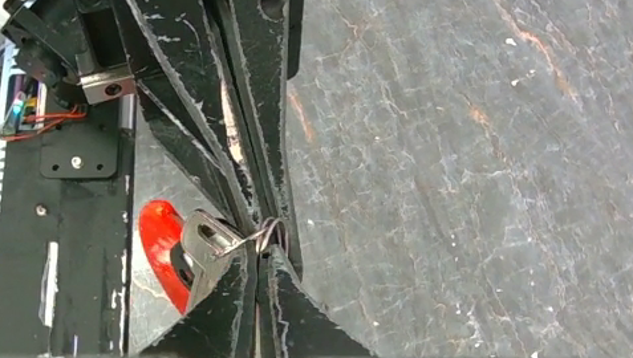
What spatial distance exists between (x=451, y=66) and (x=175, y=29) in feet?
1.61

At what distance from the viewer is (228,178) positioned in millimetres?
158

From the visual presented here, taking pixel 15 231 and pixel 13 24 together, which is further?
pixel 15 231

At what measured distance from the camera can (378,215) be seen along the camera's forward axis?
0.53 metres

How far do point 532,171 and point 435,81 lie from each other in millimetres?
127

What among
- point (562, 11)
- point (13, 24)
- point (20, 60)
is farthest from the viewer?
point (562, 11)

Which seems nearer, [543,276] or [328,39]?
[543,276]

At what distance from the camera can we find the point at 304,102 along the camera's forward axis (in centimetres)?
56.1

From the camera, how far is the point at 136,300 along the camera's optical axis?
1.574 ft

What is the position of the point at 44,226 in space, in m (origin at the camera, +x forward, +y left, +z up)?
(0.485, 0.240, -0.041)

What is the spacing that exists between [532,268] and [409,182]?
13.4 cm

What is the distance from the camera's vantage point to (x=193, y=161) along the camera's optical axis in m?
0.19

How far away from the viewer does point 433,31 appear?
606mm

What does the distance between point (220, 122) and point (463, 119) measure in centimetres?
45.8

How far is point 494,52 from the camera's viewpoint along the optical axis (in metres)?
0.61

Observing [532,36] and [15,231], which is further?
[532,36]

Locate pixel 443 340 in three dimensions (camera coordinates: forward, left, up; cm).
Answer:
(50.4, -10.9, -13.9)

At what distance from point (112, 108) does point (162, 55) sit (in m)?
0.41

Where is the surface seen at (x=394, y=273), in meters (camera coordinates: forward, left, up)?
(0.517, -0.068, -0.085)

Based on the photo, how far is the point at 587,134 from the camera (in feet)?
1.93

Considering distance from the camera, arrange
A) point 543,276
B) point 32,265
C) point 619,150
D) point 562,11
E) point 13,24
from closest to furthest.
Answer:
point 13,24 → point 32,265 → point 543,276 → point 619,150 → point 562,11

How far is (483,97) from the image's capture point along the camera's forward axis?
0.59 metres

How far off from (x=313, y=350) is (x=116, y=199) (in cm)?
46.0
